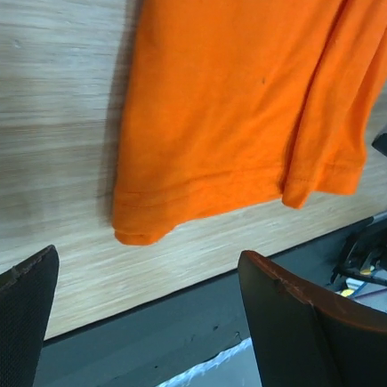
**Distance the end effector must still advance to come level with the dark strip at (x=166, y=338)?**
16 mm.

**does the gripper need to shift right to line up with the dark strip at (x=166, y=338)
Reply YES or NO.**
YES.

